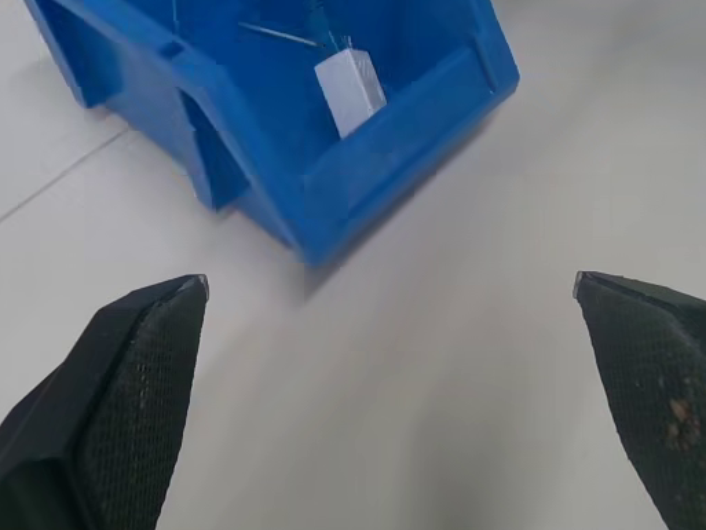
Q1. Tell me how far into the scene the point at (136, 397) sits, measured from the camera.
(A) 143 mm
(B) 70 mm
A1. B

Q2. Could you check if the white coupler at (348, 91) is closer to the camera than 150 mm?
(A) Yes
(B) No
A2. B

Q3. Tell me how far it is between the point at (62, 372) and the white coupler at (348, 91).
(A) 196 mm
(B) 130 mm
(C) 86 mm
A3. A

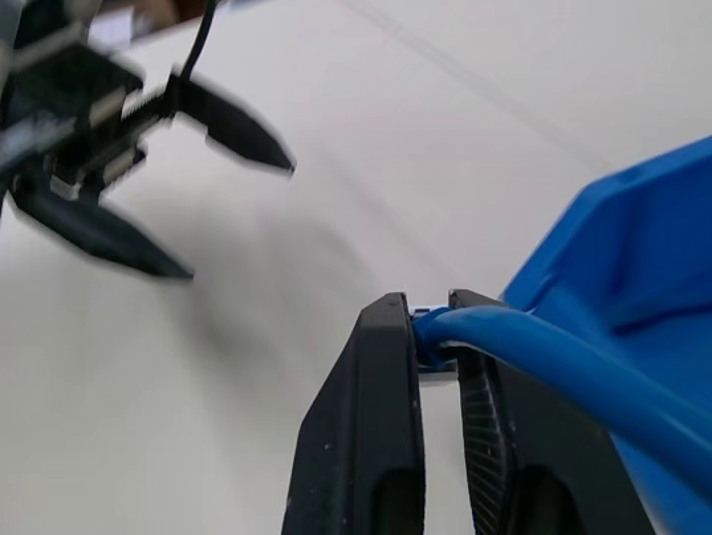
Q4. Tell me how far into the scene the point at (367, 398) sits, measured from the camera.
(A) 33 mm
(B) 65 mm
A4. B

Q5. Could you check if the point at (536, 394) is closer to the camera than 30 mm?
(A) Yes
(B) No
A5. B

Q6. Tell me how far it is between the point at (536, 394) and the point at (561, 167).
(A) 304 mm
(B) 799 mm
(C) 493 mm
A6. A

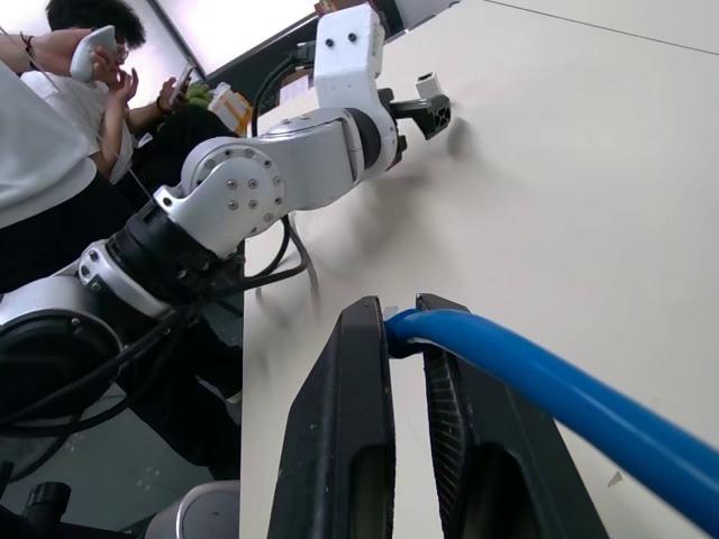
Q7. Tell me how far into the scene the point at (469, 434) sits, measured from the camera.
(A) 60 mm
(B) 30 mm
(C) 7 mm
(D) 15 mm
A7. A

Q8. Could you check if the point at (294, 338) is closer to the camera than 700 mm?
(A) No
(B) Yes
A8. B

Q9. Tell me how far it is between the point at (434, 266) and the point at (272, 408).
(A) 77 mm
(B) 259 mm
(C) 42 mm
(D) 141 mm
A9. D

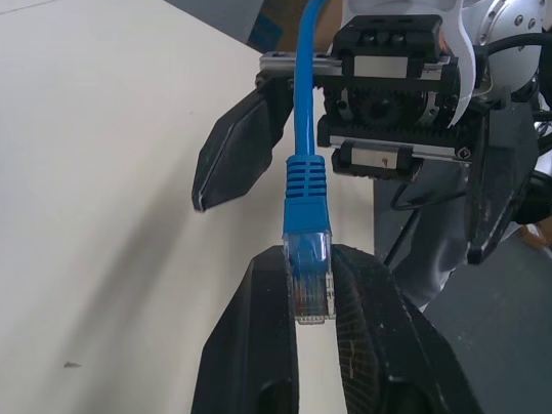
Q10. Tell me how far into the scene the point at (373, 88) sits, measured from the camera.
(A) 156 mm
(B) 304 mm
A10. A

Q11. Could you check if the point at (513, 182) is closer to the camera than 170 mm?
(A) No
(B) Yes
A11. B

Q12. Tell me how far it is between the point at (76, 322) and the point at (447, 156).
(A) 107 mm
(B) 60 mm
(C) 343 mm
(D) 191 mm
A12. D

